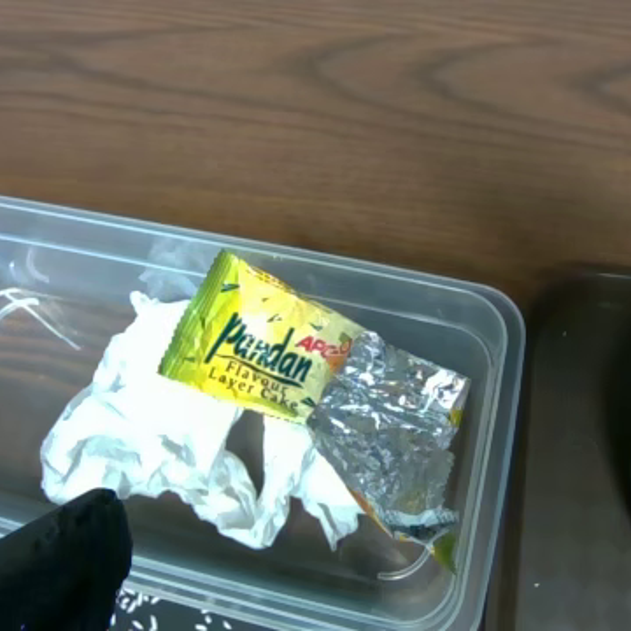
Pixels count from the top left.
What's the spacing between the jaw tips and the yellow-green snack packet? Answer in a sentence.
Measured at the fingertips, my distance to the yellow-green snack packet is 6.2 inches.
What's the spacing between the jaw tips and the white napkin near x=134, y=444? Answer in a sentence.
Measured at the fingertips, my distance to the white napkin near x=134, y=444 is 7.9 inches.
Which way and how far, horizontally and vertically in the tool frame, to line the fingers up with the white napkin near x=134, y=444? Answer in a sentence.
To line the gripper up with the white napkin near x=134, y=444 in its own frame, it should move 4.6 inches left and 3.7 inches down.
